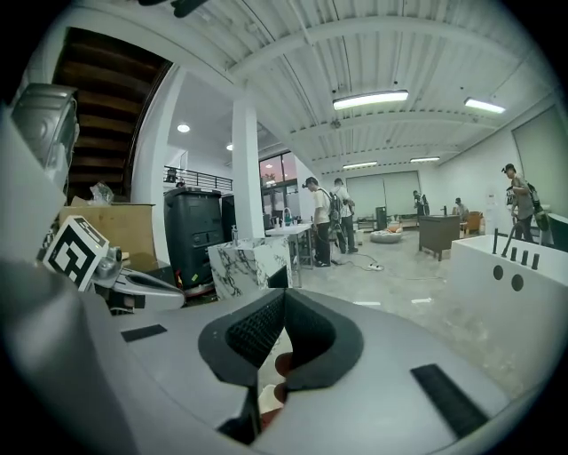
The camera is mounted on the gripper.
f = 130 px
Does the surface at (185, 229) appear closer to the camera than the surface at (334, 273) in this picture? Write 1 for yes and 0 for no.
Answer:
1
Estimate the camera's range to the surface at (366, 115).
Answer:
222 cm
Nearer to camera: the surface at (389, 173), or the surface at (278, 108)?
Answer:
the surface at (278, 108)
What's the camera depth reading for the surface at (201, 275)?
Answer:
108 cm
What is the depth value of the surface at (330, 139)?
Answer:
337 cm
